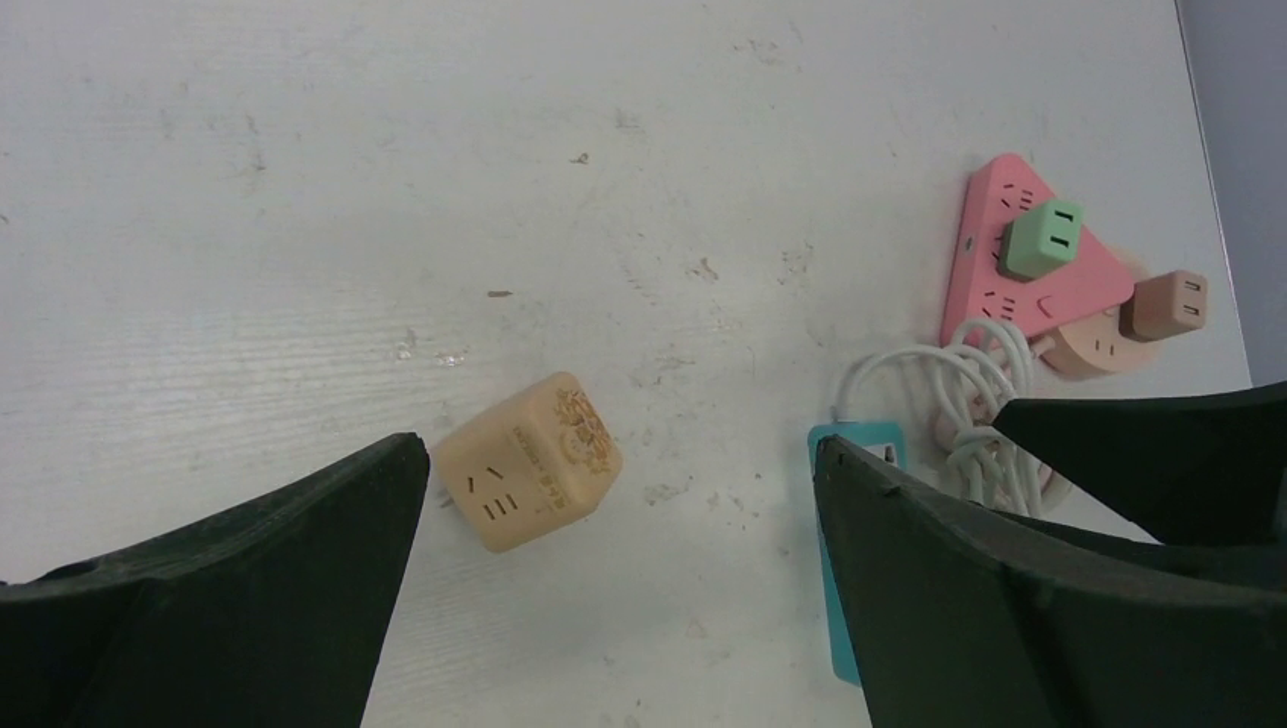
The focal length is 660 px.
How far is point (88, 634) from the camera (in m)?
0.06
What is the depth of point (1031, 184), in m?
0.46
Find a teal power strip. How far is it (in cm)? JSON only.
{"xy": [882, 433], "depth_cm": 40.3}
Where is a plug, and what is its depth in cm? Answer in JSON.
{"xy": [528, 458], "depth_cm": 27.0}
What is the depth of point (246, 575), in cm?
8.3
